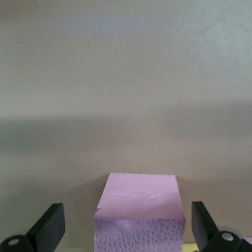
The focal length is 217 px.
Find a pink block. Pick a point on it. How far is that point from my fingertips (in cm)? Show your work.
Where the fingertips would meet: at (129, 204), depth ≈ 16.4 cm
Pink block: at (139, 209), depth ≈ 14.6 cm
Ahead = object depth - fingertip depth = 14.6 - 16.4 = -1.8 cm
Right of the fingertips ≈ 0.8 cm
Down from the fingertips ≈ -0.3 cm
Straight-line distance = sqrt(ahead^2 + right^2 + down^2) = sqrt((-1.8)^2 + 0.8^2 + (-0.3)^2) = 2.0 cm
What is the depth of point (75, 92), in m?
0.183
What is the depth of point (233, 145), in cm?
19.1
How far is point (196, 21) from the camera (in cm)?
17.1
